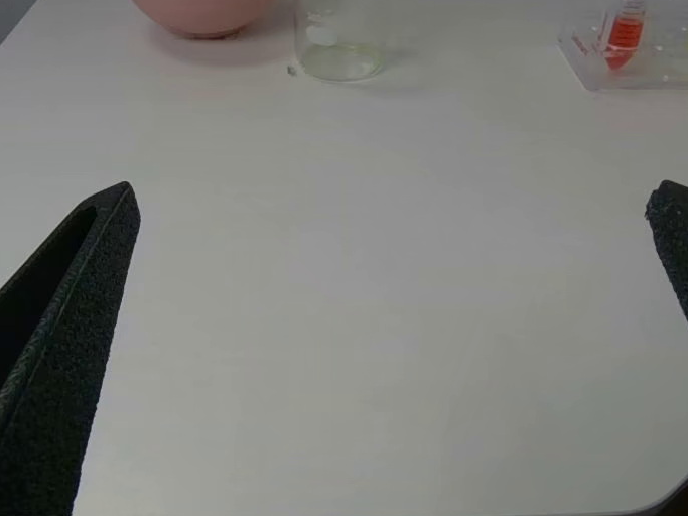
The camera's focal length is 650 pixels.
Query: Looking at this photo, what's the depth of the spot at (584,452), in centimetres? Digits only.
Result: 28.9
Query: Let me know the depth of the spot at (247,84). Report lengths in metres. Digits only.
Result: 0.507
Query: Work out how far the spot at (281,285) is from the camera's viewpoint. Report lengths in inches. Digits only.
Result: 14.0
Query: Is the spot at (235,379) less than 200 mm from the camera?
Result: Nope.
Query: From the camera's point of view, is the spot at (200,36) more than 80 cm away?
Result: Nope.
